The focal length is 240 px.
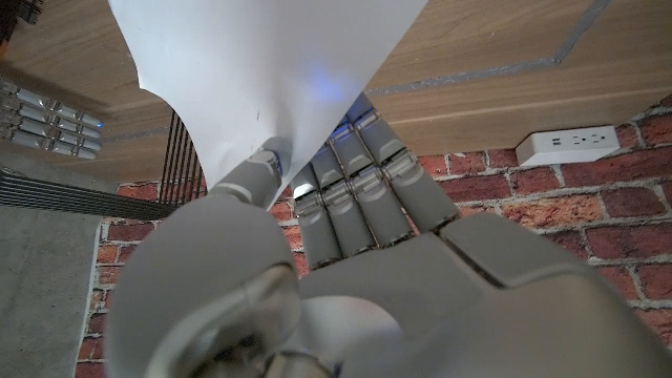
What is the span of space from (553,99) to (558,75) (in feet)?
0.227

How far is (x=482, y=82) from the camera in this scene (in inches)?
14.92

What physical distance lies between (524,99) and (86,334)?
1.257m

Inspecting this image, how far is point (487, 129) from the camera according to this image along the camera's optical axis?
1.670 ft

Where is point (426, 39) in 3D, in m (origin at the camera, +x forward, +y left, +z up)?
(0.309, -0.128, 0.189)

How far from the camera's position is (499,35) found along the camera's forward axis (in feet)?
0.995

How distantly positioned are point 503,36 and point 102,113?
27.39 inches

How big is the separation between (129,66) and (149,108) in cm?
10.4

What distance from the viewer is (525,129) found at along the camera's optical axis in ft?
1.668

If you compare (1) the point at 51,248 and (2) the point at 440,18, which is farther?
(1) the point at 51,248

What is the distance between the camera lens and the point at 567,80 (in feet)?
1.235

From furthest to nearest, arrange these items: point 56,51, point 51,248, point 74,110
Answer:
point 51,248 > point 74,110 > point 56,51

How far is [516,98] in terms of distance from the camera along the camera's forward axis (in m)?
0.415

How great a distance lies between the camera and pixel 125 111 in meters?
0.454

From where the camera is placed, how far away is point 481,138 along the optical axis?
54.2 cm

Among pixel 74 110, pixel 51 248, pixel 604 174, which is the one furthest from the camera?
pixel 51 248

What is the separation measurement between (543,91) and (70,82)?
2.587 feet

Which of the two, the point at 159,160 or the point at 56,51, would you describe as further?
the point at 159,160

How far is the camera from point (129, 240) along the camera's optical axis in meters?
0.764

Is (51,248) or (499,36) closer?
(499,36)

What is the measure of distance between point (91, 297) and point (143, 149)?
50.5 centimetres

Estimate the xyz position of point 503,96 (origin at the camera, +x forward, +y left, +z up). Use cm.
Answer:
(41.0, -30.5, 16.0)

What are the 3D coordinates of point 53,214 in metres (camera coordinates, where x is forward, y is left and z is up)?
(0.734, 0.868, -0.057)
